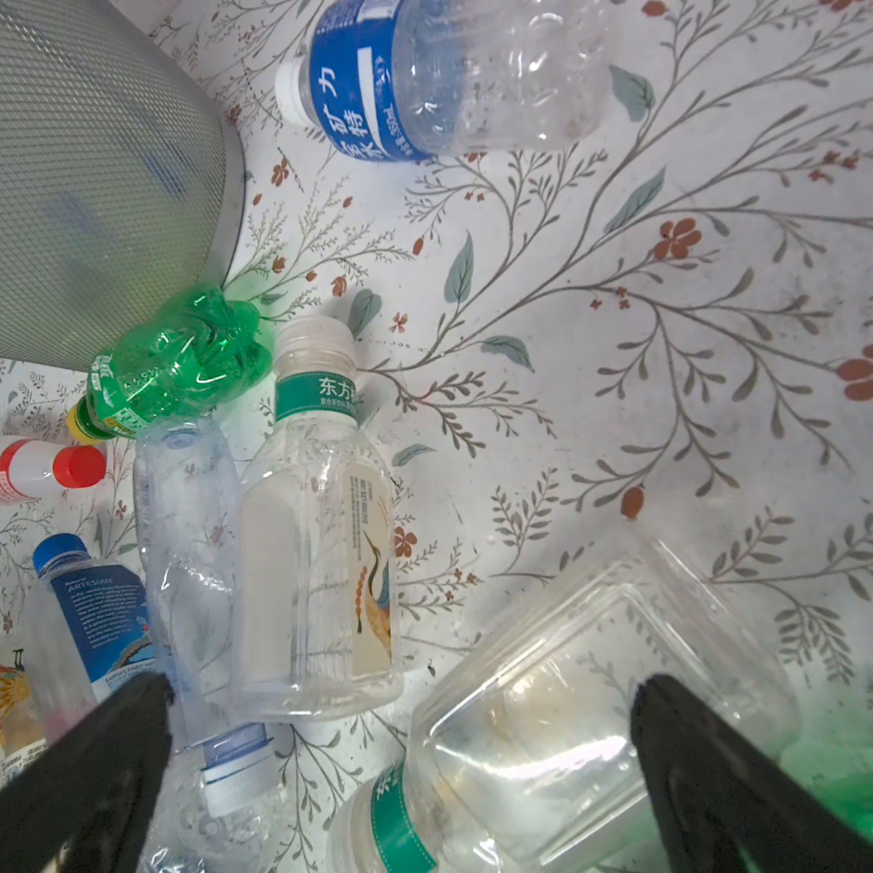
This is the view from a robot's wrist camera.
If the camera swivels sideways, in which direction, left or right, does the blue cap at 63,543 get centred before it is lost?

left

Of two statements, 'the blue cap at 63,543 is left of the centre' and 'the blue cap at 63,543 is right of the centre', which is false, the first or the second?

the second

